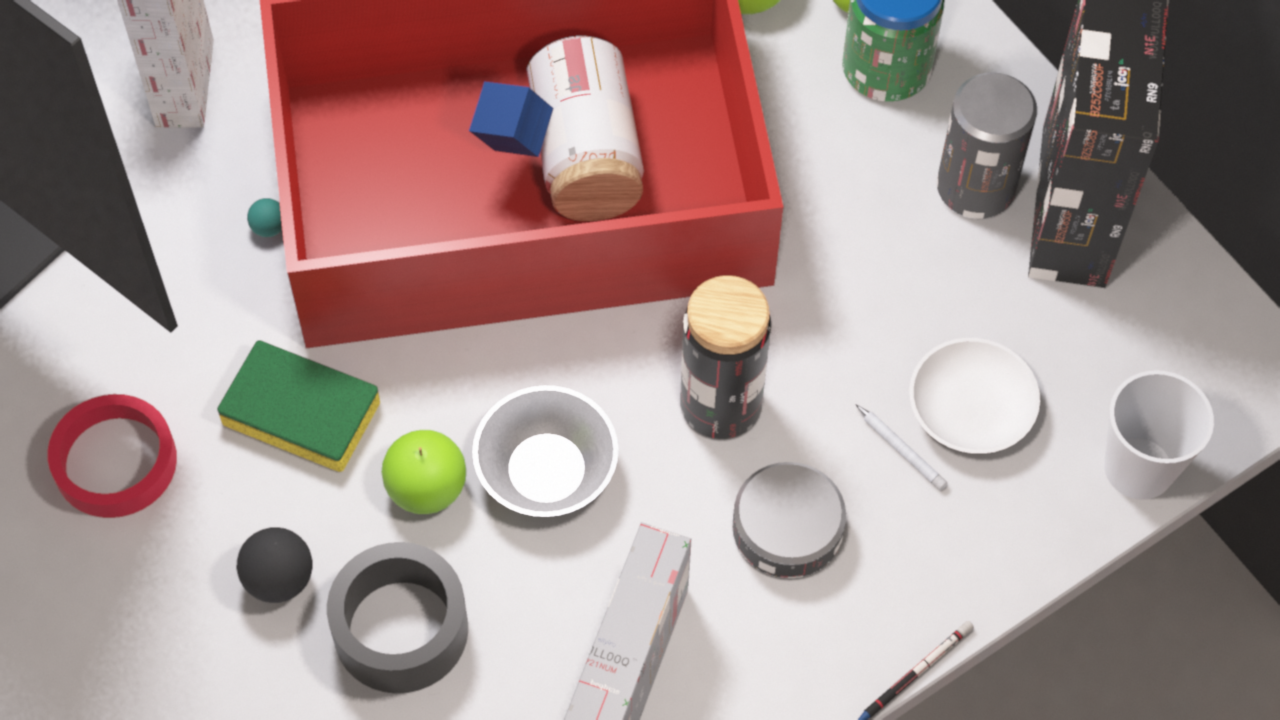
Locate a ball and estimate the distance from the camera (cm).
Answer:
[265,217], 191.0 cm

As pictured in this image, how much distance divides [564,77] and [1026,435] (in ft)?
1.53

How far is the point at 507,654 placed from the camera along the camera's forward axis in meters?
1.76

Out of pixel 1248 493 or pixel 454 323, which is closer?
pixel 454 323

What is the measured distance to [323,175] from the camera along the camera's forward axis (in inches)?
77.21

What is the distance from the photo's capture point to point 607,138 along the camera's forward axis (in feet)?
6.19

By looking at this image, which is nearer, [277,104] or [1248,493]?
[277,104]

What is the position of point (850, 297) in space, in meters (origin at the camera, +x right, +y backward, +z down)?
(0.170, -1.913, -0.050)

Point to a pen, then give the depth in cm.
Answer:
[916, 671], 175.3 cm

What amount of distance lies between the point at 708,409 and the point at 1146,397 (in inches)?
13.15

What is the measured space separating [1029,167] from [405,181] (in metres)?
0.52

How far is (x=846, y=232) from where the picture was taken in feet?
6.37

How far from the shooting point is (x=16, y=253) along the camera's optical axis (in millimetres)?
1915

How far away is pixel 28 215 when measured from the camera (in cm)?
178.7

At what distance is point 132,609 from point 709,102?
2.089 ft

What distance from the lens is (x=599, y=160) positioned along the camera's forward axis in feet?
6.16

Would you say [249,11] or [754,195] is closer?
[754,195]

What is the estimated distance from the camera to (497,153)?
1.97 metres

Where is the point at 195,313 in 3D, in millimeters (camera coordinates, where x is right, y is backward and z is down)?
(-357, -1902, -37)
